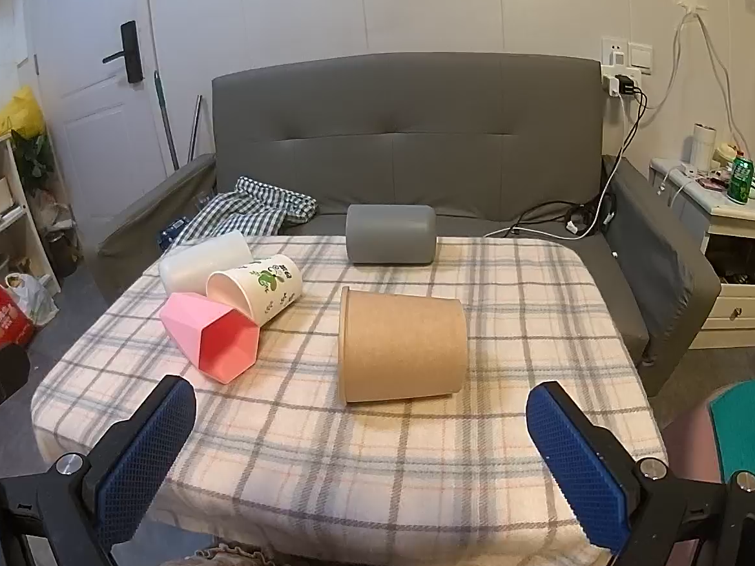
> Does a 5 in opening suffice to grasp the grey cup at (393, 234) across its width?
Yep.
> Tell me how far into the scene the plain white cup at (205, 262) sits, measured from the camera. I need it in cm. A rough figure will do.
Roughly 41 cm from the viewpoint.
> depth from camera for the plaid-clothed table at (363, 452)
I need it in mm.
Depth: 260 mm.
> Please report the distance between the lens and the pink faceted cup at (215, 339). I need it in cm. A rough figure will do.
Looks like 31 cm.
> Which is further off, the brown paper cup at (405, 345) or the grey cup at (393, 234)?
The grey cup is further away.
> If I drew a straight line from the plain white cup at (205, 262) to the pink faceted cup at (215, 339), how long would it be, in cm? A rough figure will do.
~12 cm
